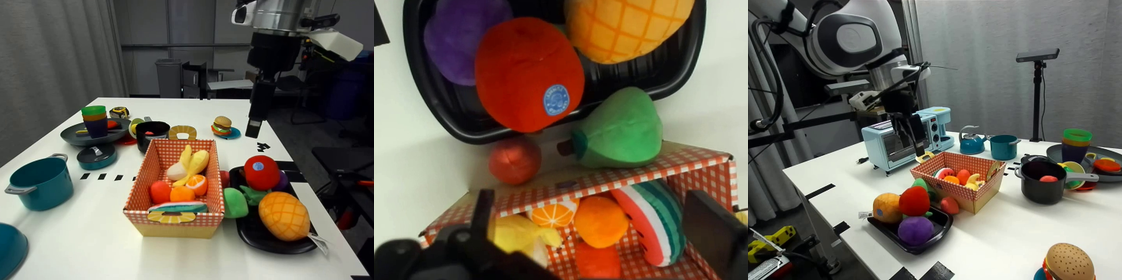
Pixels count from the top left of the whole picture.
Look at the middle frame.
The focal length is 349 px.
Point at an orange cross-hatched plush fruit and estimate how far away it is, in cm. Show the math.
Position in the image: (630, 20)
Opposite edges: (565, 24), (682, 24)
Apparent size = 682 - 565 = 117 px
Physical size: about 8.2 cm
Depth = focal length * physical size / apparent size = 349 * 8.2 / 117 = 24.5 cm
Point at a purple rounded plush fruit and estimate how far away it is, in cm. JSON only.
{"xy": [463, 37], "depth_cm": 26.4}
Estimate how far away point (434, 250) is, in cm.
11.5
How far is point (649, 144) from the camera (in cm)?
27.5
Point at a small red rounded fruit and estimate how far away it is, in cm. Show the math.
Position in the image: (515, 160)
Opposite edges: (488, 167), (541, 155)
Apparent size = sqrt((541 - 488)^2 + (167 - 155)^2) = 54 px
Physical size: about 5.3 cm
Depth = focal length * physical size / apparent size = 349 * 5.3 / 54 = 34.3 cm
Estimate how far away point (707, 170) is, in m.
0.285
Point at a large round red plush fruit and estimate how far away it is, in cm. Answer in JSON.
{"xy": [523, 75], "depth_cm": 22.2}
